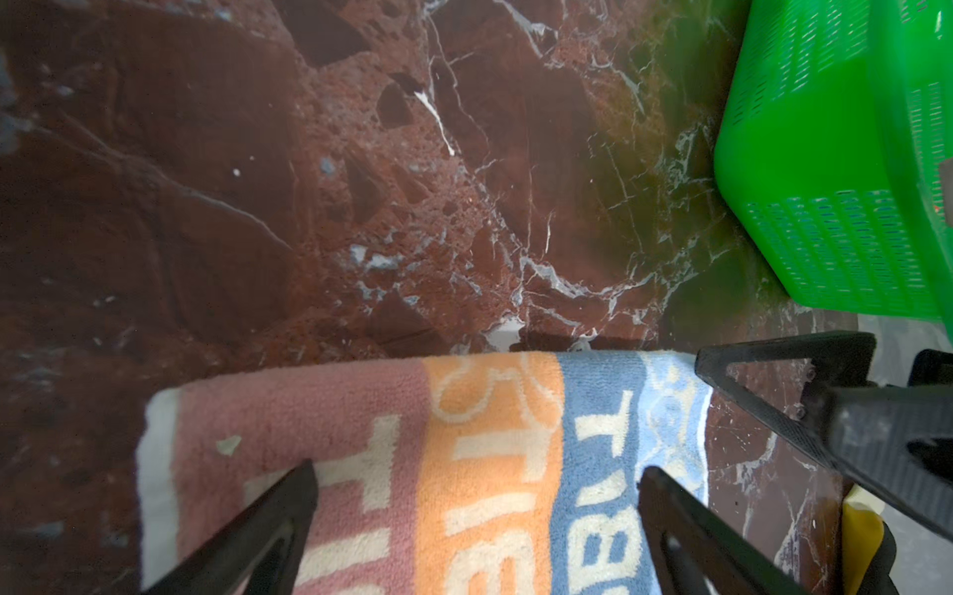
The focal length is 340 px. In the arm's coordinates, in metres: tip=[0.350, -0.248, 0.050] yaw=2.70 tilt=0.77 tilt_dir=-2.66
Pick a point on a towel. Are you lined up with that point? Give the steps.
Towel: pixel (481, 459)
Where the gripper would land if lowered straight down: (429, 459)
Gap right in the picture ≈ 0.020 m
Gap up in the picture ≈ -0.003 m
Picture right, in the arm's axes = (cos(yaw), sin(yaw)) = (cos(2.70), sin(2.70)) = (-0.904, 0.427)
Picture up, in the arm's axes = (-sin(yaw), cos(yaw)) = (-0.427, -0.904)
Move = gap right × picture right + gap up × picture up = 0.020 × (-0.904, 0.427) + (-0.003) × (-0.427, -0.904) = (-0.017, 0.011) m
Target = tip + move = (0.350, -0.248) + (-0.017, 0.011) = (0.333, -0.237) m
Length of the move = √((-0.017)² + 0.011²) = 0.02025 m
Lined up (within 0.02 m)? 0.02025 ≥ 0.02, so no
